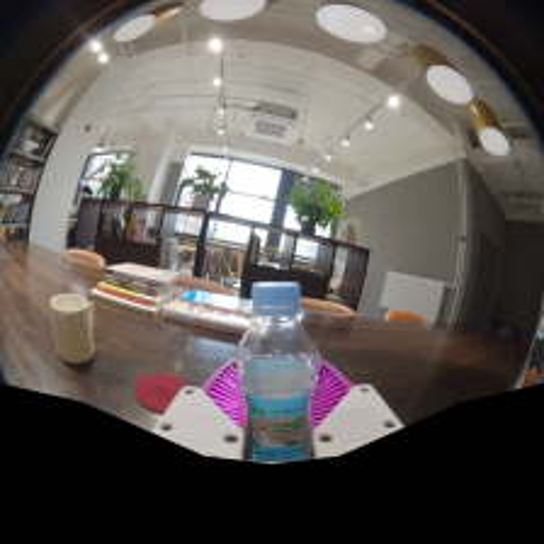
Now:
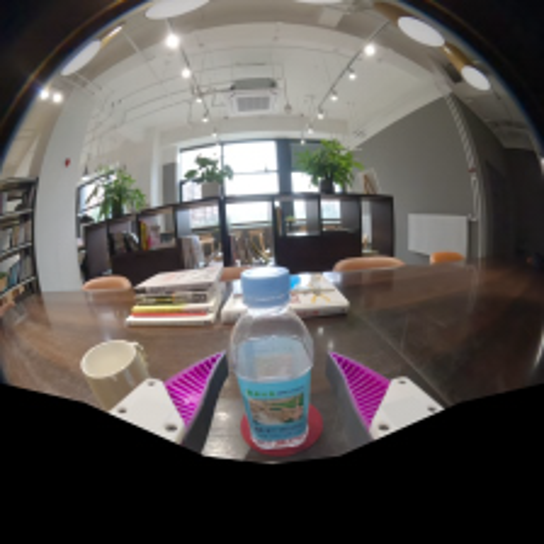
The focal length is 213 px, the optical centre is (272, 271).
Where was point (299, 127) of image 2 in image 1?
[307, 163]
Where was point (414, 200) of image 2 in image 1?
[396, 258]
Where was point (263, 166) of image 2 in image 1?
[263, 192]
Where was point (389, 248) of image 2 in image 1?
[355, 299]
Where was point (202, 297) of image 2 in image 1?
[154, 292]
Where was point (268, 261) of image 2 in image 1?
[234, 282]
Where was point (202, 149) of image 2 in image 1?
[211, 159]
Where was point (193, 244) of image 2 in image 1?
[171, 247]
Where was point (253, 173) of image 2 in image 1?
[251, 196]
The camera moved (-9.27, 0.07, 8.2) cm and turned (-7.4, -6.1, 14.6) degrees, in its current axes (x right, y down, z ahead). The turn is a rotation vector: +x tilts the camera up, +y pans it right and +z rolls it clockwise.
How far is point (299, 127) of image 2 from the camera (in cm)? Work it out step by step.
In image 1: (307, 163)
Lens distortion: too large to triangulate
Depth ≈ 510.5 cm
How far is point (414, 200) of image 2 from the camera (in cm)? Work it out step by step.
In image 1: (396, 258)
Lens distortion: too large to triangulate
Depth ≈ 323.2 cm
